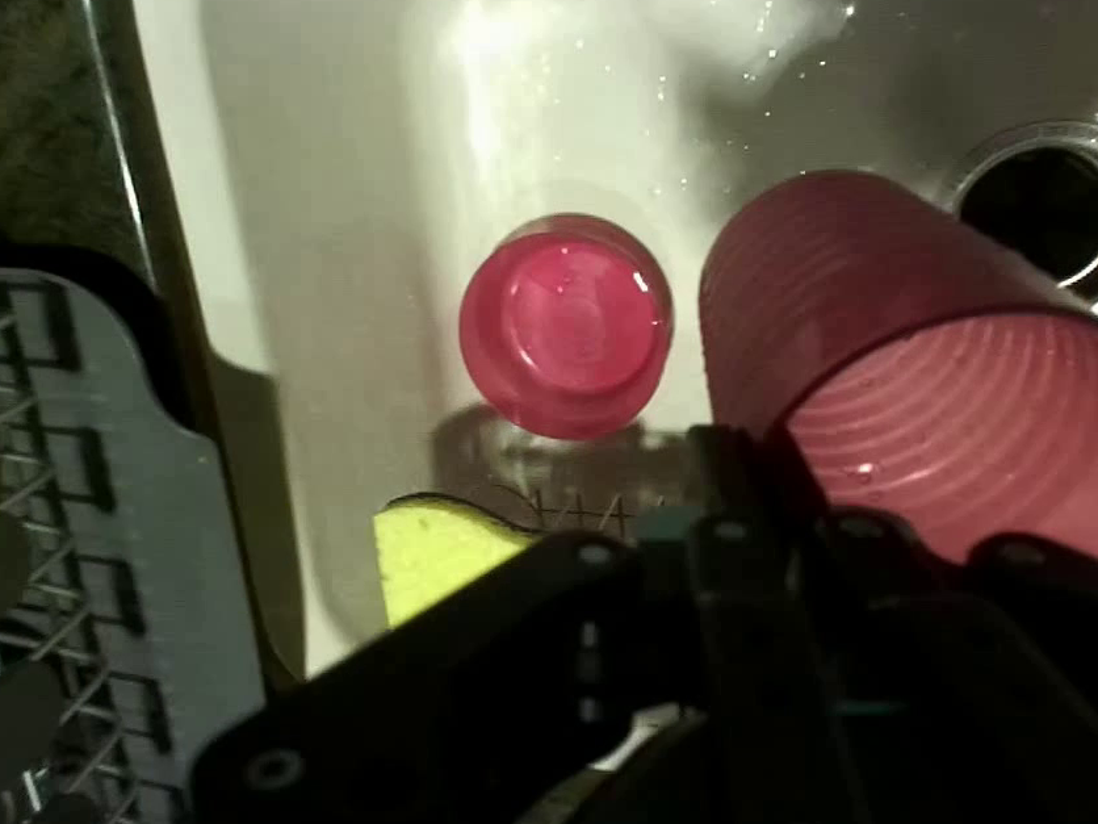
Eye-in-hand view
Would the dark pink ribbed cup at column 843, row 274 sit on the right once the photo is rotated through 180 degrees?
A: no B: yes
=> A
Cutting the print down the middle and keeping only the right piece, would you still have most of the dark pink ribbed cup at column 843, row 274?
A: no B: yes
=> B
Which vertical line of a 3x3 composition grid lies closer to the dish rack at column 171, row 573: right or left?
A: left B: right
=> A
